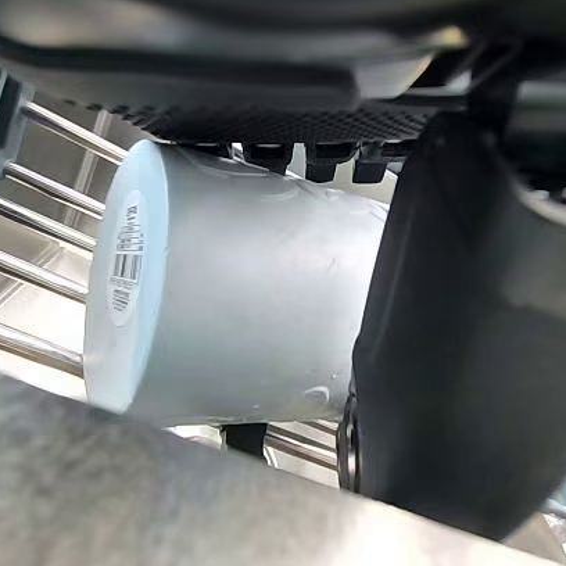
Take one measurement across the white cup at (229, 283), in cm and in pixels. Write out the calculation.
Real span ≈ 5.3 cm
Edge pixels: (198, 423), (255, 167)
Span in pixels = √((255 - 198)² + (423 - 167)²) = 262 px
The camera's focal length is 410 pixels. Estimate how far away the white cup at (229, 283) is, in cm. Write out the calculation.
Distance from the camera = focal length · real span / span in pixels = 410 · 5.3 / 262 = 8.3 cm
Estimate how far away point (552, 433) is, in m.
0.05
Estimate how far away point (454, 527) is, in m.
0.07
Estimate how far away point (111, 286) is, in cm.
8.9
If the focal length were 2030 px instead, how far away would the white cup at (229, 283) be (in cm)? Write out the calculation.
Distance from the camera = focal length · real span / span in pixels = 2030 · 5.3 / 262 = 41.1 cm
